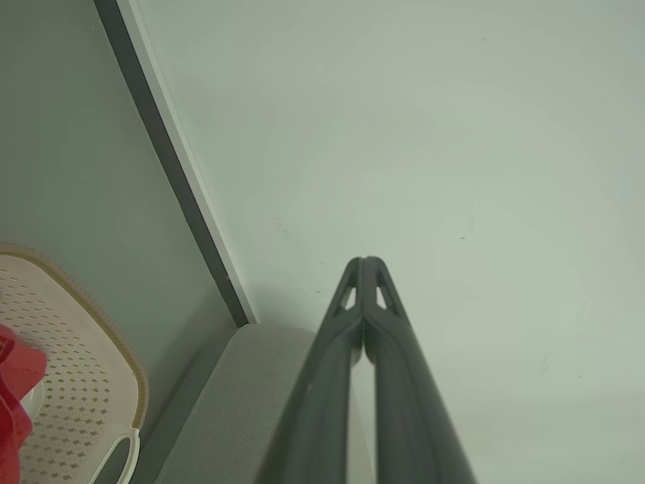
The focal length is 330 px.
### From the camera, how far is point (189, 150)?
Point (189, 150) sits about 63.2 centimeters away.

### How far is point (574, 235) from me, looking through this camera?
I'd estimate 55.6 centimeters.

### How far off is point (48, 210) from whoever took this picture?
50.3 centimeters, roughly.

